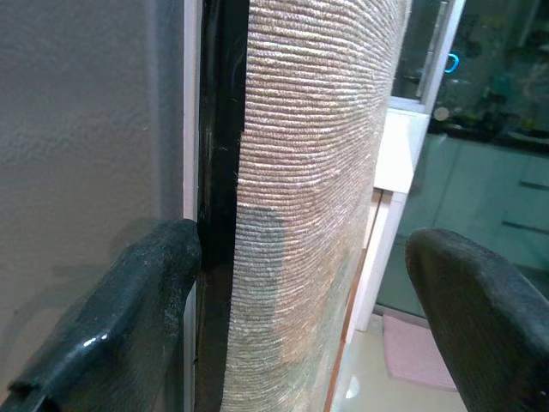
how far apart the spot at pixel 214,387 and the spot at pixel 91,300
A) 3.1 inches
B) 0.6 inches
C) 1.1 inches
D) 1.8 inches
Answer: A) 3.1 inches
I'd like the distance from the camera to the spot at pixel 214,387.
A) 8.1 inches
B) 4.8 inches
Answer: B) 4.8 inches
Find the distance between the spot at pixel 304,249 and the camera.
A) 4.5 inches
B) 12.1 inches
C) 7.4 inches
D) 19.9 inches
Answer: A) 4.5 inches
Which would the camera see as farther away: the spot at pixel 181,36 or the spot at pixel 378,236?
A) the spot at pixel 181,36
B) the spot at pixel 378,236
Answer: B) the spot at pixel 378,236
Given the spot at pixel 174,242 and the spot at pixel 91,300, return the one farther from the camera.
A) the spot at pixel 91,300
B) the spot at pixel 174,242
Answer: B) the spot at pixel 174,242
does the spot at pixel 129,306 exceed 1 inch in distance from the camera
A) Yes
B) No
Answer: A) Yes
